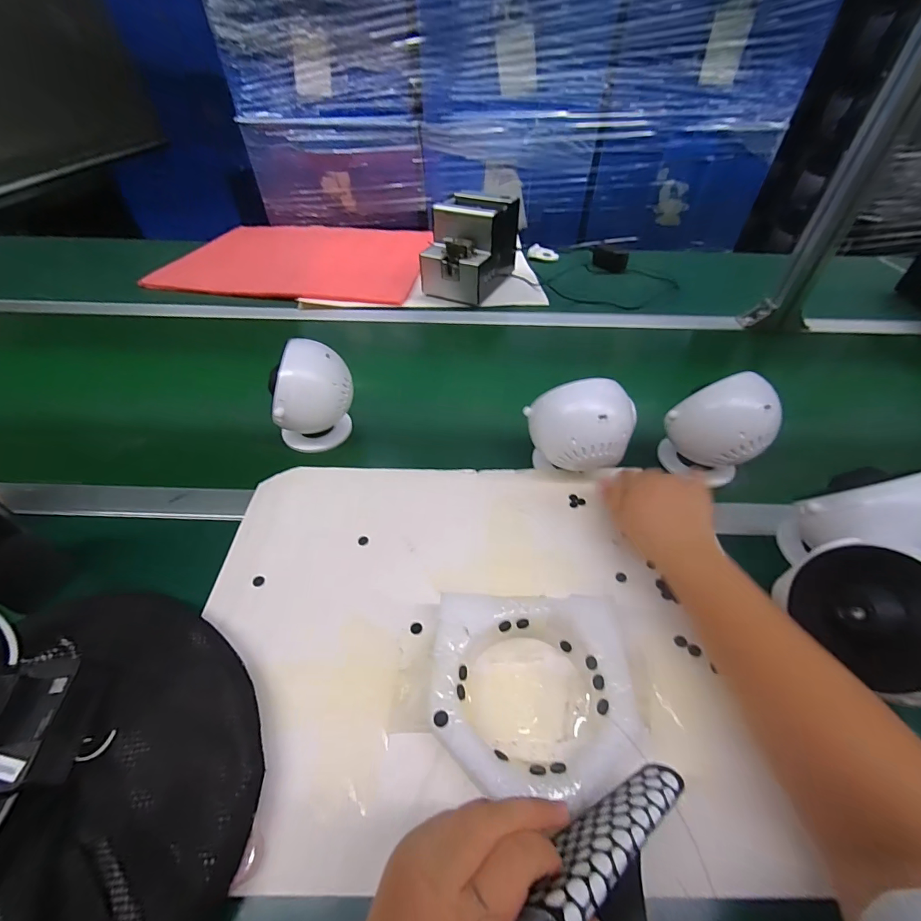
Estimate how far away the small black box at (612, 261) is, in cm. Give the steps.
Edges: (591, 259), (629, 259)
Real span ~ 8.3 cm
Span in pixels = 629 - 591 = 38 px
Focal length ~ 420 px
Depth = focal length * real span / span in pixels = 420 * 8.3 / 38 = 91.7 cm
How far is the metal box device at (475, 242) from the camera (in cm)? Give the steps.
Edges: (468, 192), (468, 305)
Real span ~ 22.0 cm
Span in pixels = 305 - 192 = 113 px
Depth = focal length * real span / span in pixels = 420 * 22.0 / 113 = 81.8 cm
